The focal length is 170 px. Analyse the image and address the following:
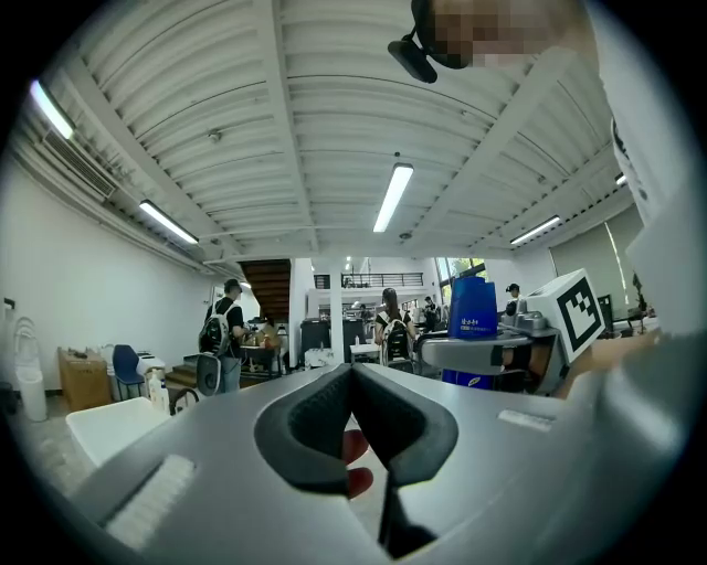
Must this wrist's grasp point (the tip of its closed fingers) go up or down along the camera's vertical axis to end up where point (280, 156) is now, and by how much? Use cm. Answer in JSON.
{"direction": "up", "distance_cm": 132.8}

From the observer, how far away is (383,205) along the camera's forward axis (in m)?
1.849

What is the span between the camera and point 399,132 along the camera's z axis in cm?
119.9

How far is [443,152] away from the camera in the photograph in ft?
4.464

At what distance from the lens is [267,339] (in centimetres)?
267.8

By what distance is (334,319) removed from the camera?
295.9 cm

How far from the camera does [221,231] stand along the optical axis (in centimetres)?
241.4

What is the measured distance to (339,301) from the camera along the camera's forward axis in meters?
3.060

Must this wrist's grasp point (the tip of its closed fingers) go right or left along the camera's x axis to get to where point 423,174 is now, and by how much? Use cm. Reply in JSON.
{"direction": "right", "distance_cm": 81.6}

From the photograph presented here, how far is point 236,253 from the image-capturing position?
3.002m

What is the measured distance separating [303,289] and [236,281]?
233.5 centimetres

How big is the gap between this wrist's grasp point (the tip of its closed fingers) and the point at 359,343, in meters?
3.277

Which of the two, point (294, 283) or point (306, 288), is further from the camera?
point (306, 288)

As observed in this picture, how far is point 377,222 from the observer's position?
7.215 feet

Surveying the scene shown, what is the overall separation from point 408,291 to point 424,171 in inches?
216.74

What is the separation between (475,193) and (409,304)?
5.499 meters

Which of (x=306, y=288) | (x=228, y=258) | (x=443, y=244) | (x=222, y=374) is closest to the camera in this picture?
(x=222, y=374)

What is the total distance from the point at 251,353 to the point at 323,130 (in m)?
3.088

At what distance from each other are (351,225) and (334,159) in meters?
1.236

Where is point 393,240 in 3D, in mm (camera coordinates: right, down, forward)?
(831, -854, 3365)

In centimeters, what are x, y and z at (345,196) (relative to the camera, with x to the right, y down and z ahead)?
(-11.8, -113.1, 209.6)

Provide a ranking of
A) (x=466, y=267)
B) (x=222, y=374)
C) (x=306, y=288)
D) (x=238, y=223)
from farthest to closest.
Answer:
(x=466, y=267) > (x=306, y=288) > (x=238, y=223) > (x=222, y=374)

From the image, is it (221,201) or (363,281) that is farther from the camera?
(363,281)

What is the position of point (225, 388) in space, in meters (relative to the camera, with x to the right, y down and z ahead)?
(-1.429, 1.212, 1.387)

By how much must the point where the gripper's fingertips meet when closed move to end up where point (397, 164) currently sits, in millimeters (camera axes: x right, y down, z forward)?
(376, -1089, 1174)

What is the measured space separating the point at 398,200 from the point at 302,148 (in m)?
1.152

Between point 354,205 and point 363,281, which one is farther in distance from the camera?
point 363,281
